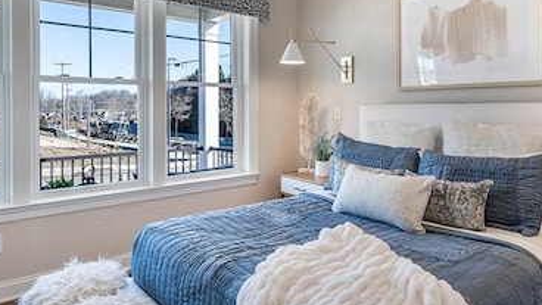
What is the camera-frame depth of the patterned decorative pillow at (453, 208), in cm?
210.2
